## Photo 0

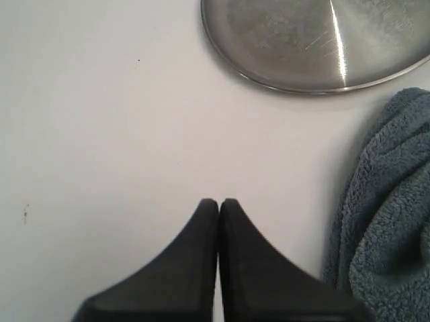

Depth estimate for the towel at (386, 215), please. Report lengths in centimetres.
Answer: 20.1 cm
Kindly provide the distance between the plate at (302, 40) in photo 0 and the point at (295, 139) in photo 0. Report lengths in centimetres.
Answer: 10.1 cm
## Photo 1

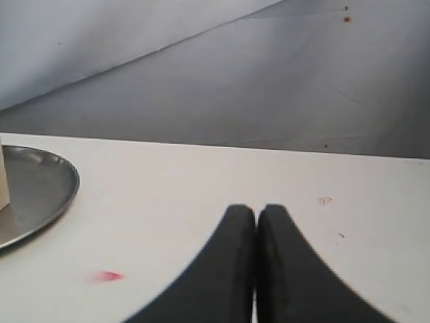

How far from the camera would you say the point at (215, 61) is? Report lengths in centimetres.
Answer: 92.7 cm
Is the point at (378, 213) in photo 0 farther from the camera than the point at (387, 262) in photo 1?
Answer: nope
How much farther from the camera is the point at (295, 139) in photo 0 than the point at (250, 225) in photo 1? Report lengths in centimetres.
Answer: 18.5 cm
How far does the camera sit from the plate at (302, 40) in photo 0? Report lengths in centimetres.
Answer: 32.0 cm
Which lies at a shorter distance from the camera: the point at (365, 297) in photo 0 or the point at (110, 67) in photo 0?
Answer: the point at (365, 297) in photo 0
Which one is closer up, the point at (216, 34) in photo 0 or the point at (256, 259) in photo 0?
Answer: the point at (256, 259) in photo 0
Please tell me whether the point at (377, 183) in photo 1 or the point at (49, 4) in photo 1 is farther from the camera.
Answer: the point at (49, 4) in photo 1
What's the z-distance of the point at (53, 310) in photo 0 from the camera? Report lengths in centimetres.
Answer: 30.0 cm
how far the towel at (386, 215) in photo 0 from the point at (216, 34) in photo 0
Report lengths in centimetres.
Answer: 23.6 cm
